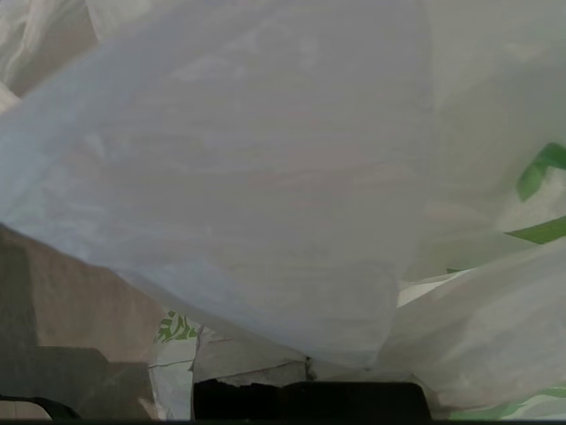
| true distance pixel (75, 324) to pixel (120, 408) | 6.1 inches |
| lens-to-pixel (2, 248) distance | 28.9 inches |
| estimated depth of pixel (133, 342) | 26.7 inches |
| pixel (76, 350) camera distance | 26.2 inches |
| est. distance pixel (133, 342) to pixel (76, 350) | 3.5 inches |
